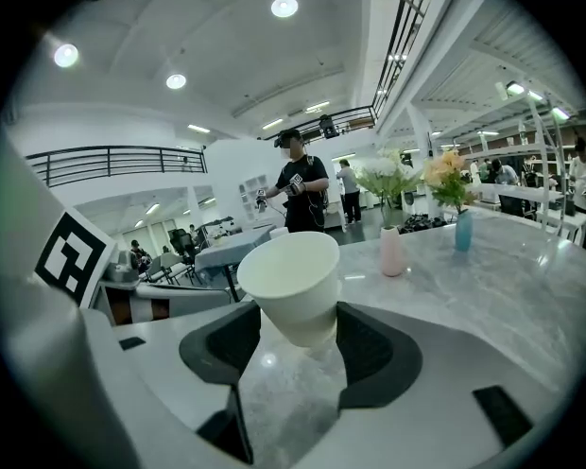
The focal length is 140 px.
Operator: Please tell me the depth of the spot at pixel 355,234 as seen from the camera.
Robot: 9.3ft
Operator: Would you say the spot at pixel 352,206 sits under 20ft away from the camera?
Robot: yes
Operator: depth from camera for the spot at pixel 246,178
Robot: 11.8ft
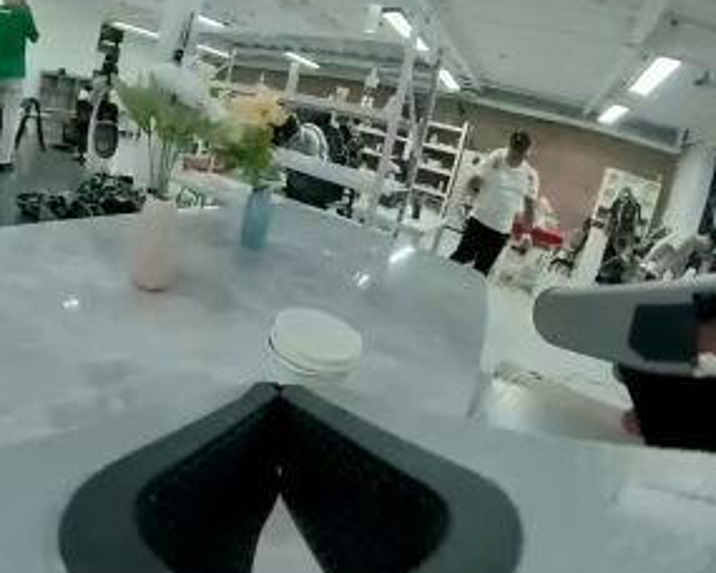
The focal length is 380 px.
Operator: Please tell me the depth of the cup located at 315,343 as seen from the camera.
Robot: 1.0ft
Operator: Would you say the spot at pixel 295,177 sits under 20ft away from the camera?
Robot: yes
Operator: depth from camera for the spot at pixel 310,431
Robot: 0.3ft
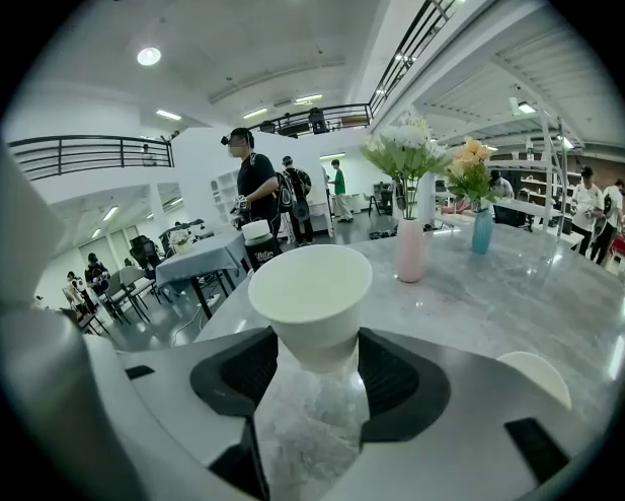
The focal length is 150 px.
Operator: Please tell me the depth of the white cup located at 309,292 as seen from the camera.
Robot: 0.2ft
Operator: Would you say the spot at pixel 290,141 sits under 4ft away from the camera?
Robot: no
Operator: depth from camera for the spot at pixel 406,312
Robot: 0.7ft
